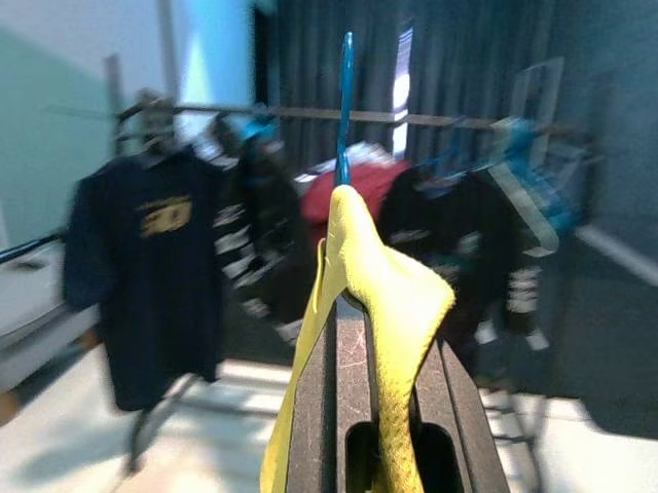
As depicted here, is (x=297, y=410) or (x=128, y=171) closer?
(x=297, y=410)

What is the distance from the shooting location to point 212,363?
3.713ft

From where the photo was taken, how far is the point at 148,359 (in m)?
0.97

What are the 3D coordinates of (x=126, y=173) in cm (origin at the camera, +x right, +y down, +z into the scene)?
(-42.4, -14.1, 87.3)

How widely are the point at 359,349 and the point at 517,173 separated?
895mm

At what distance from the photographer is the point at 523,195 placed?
0.84 meters

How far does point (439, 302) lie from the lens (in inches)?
3.05

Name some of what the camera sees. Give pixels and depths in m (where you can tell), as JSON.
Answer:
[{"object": "blue hook", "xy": [345, 103]}, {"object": "yellow cloth", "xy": [385, 297], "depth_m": 0.082}, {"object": "red garment", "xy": [382, 184]}]

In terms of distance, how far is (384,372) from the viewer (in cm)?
7.2

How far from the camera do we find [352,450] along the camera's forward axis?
0.220 ft

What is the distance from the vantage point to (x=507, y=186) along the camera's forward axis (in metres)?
0.85

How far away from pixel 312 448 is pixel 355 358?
0.055ft

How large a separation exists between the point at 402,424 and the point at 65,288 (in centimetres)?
94.6

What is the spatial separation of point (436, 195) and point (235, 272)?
1.616 ft

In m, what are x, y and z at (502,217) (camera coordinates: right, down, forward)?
(0.354, -0.048, 0.857)

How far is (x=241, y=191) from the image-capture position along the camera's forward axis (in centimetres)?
95.0

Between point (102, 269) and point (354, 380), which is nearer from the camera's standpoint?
point (354, 380)
